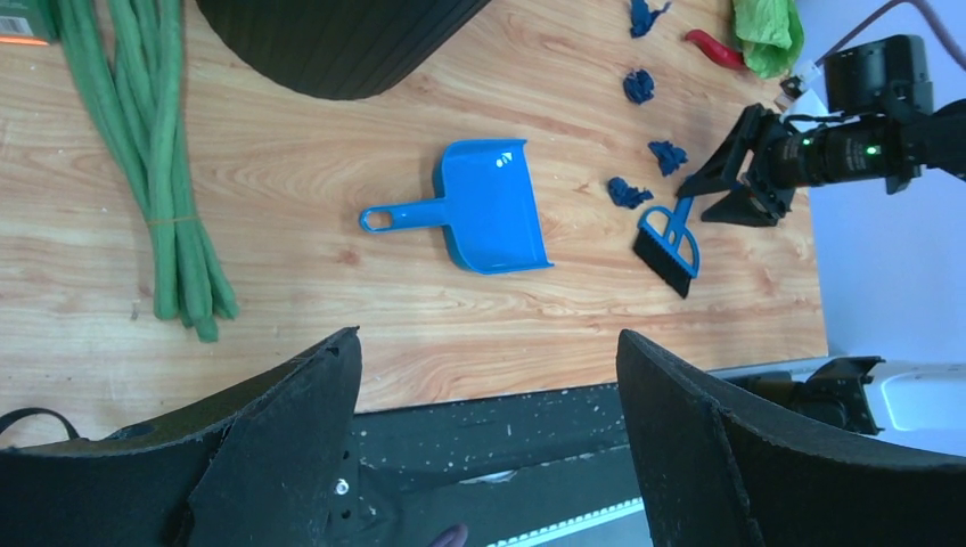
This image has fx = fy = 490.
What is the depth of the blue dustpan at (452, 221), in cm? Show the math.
True size ≈ 10.1 cm
Endpoints: (444, 151), (458, 264)
Size in the image = sqrt((458 - 444)^2 + (264 - 151)^2) = 114 px
Depth = focal length * true size / size in the image = 490 * 10.1 / 114 = 43.4 cm
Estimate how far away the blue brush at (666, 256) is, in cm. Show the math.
True size ≈ 9.5 cm
Endpoints: (661, 207), (670, 285)
Size in the image = sqrt((670 - 661)^2 + (285 - 207)^2) = 79 px
Depth = focal length * true size / size in the image = 490 * 9.5 / 79 = 58.9 cm
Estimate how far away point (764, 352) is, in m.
0.67
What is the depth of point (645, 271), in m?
0.56
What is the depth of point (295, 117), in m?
0.37
